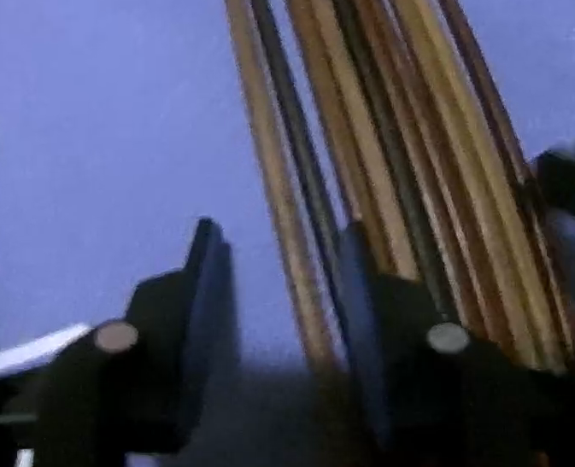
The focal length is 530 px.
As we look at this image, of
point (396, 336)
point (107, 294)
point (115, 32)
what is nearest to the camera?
point (396, 336)

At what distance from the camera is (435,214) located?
143 mm

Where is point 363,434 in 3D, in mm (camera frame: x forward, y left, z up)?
(125, -19, -51)

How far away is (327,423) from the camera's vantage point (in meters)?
0.124

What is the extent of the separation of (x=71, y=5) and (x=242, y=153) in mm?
77

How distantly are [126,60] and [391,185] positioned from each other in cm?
8.6

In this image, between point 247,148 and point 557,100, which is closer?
point 247,148

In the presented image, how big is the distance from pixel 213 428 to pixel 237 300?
0.106 feet

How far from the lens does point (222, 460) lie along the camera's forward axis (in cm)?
11.8

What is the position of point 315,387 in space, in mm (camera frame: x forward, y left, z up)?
(127, -7, -38)

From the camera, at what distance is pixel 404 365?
7.9 centimetres

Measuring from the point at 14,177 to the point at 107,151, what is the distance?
0.089ft

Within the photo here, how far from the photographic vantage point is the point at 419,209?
0.143m

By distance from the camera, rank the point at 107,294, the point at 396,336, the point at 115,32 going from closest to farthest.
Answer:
the point at 396,336
the point at 107,294
the point at 115,32

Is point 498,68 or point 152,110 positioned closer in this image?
point 152,110

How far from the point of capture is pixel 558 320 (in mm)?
138

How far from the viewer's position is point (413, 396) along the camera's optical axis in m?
0.075

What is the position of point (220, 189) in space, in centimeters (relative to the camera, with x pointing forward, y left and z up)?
(13.8, 1.8, 1.2)

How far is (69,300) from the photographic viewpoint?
0.123m

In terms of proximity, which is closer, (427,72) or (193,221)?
(193,221)

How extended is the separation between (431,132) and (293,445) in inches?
3.74

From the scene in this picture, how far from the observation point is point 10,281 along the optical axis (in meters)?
0.122

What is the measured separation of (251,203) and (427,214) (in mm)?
49
